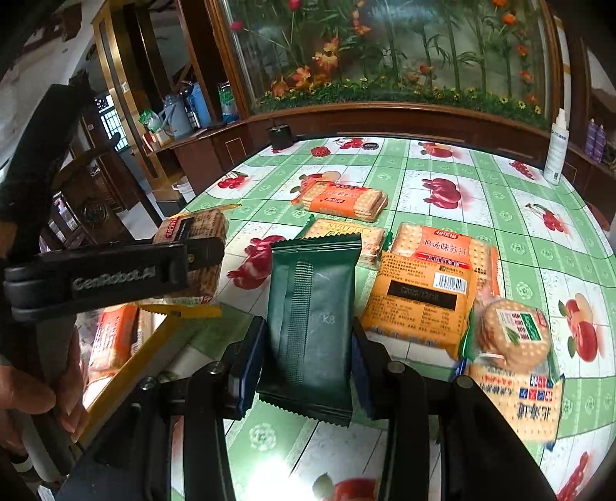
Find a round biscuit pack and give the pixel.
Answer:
(516, 339)

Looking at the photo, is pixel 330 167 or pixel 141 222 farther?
pixel 141 222

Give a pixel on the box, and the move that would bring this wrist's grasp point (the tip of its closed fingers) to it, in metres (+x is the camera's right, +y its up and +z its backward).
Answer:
(127, 366), offset (-0.158, -0.057, -0.021)

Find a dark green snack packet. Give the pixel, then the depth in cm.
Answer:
[312,320], 11.0 cm

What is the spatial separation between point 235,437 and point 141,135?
2177 millimetres

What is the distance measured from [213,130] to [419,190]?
1388 millimetres

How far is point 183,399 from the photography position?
0.07m

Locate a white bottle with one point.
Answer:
(556, 150)

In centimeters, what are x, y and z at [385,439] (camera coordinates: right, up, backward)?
(5.5, -12.2, -12.1)

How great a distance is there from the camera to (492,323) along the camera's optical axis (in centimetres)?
13.2

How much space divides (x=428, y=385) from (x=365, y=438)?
94mm

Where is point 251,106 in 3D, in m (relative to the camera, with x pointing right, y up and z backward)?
(-0.324, 0.922, -1.178)

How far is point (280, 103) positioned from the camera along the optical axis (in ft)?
3.63

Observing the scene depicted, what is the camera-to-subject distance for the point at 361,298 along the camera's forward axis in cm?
20.8

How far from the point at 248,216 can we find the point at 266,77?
1.20 metres

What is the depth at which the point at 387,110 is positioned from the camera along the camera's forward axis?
0.90m

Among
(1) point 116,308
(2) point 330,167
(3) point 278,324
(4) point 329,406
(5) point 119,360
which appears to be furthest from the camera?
(2) point 330,167

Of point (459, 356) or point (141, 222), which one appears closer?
point (459, 356)

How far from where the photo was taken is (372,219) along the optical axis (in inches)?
10.78

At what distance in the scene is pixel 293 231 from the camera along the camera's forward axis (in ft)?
0.98

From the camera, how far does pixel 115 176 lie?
241.1 cm

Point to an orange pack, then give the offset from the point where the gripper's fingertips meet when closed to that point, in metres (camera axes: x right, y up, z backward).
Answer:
(116,335), offset (-0.195, -0.041, -0.047)
